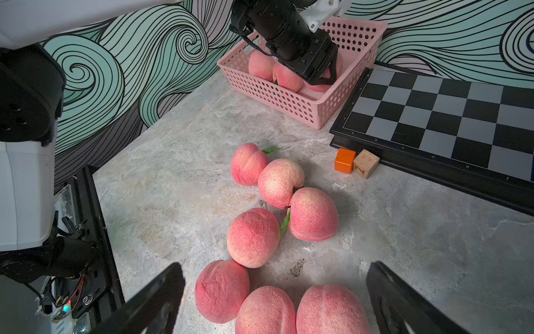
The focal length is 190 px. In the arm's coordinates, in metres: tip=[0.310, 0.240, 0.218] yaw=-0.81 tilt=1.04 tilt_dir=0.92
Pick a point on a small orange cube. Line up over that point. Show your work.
Small orange cube: at (345, 156)
Spot straight below the gripper: (311, 284)
Error right in the picture ≈ 0.080 m
Error up in the picture ≈ 0.180 m
Picture right, in the arm's axes = (cos(yaw), sin(yaw)) = (cos(-0.81), sin(-0.81)) = (0.689, -0.724)
Picture up, in the arm's axes = (-sin(yaw), cos(yaw)) = (0.724, 0.689)
Move = error right * picture right + error up * picture up = 0.080 * (0.689, -0.724) + 0.180 * (0.724, 0.689) = (0.185, 0.066) m
Target = tip + move = (0.310, 0.240) + (0.185, 0.066) = (0.495, 0.306) m
Distance to move = sqrt(0.185^2 + 0.066^2) = 0.196 m
Lined up to begin with (within 0.02 m)? 0.196 >= 0.02, so no
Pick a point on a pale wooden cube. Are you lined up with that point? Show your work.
Pale wooden cube: at (366, 161)
Spot straight below the gripper: (311, 284)
Error right in the picture ≈ 0.108 m
Error up in the picture ≈ 0.163 m
Picture right, in the arm's axes = (cos(yaw), sin(yaw)) = (cos(-0.81), sin(-0.81)) = (0.689, -0.724)
Picture up, in the arm's axes = (-sin(yaw), cos(yaw)) = (0.724, 0.689)
Move = error right * picture right + error up * picture up = 0.108 * (0.689, -0.724) + 0.163 * (0.724, 0.689) = (0.192, 0.034) m
Target = tip + move = (0.310, 0.240) + (0.192, 0.034) = (0.502, 0.274) m
Distance to move = sqrt(0.192^2 + 0.034^2) = 0.195 m
Lined up (within 0.02 m)? 0.195 >= 0.02, so no
